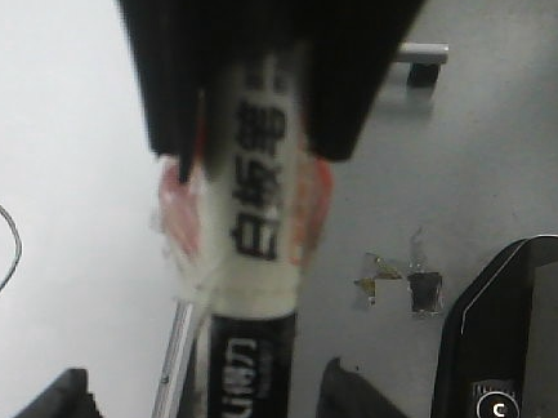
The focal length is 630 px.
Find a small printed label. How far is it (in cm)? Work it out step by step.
Position in the image: (250, 350)
Edges: (208, 399), (287, 402)
Apparent span = √((287 - 208)² + (402 - 399)²) = 79 px
Physical span ≈ 1.2 cm
Distance = focal length × physical span / apparent span = 630 × 1.2 / 79 = 9.6 cm
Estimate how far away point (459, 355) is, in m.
0.91
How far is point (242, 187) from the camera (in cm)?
8.3
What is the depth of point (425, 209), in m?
1.18
